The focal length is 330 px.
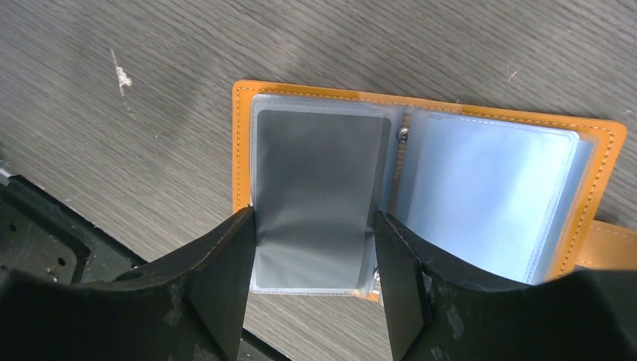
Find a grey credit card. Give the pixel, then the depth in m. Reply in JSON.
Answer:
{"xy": [319, 173], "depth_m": 0.135}

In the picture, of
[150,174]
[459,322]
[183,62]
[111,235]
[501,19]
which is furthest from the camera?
[111,235]

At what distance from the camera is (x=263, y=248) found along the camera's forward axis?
0.15 m

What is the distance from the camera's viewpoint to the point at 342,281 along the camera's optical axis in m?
0.15

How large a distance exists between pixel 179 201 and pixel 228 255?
0.10m

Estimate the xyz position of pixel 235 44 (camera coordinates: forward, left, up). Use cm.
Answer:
(15.1, 4.0, 6.4)

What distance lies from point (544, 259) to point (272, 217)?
4.63 inches

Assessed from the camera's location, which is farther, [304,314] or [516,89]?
[304,314]

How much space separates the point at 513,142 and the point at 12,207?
0.941ft

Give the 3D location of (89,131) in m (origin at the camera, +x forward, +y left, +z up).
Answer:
(0.186, 0.134, 0.029)

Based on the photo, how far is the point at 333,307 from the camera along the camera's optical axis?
18.2 centimetres

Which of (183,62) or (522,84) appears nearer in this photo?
(522,84)

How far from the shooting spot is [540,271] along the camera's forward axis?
0.454ft

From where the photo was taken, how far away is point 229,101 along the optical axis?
0.525 feet

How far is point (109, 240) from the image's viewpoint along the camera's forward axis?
0.21 meters

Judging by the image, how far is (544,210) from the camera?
0.421 feet

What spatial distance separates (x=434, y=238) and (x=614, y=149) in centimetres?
7.7

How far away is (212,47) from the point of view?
0.15m
